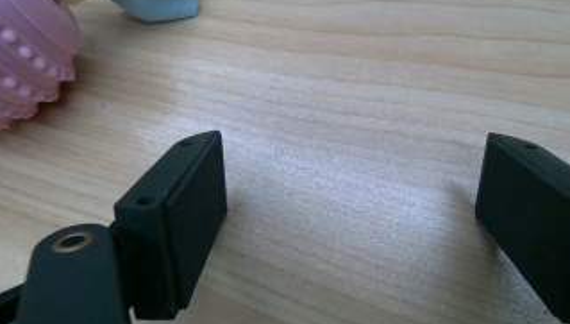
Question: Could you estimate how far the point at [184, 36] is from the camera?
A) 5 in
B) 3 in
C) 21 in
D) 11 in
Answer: A) 5 in

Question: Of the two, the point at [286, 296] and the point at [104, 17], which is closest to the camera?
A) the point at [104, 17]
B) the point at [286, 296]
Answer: B) the point at [286, 296]

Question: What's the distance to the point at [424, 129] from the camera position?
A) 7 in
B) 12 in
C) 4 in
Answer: C) 4 in

